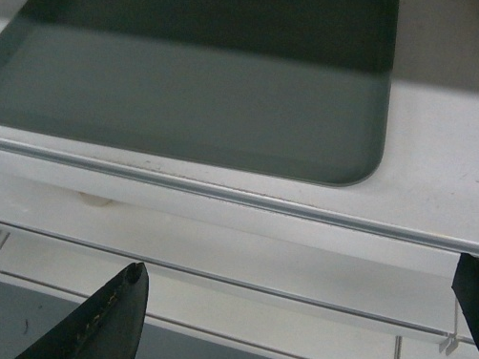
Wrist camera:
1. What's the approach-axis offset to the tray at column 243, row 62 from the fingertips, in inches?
10.5
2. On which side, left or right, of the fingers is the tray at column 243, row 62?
left
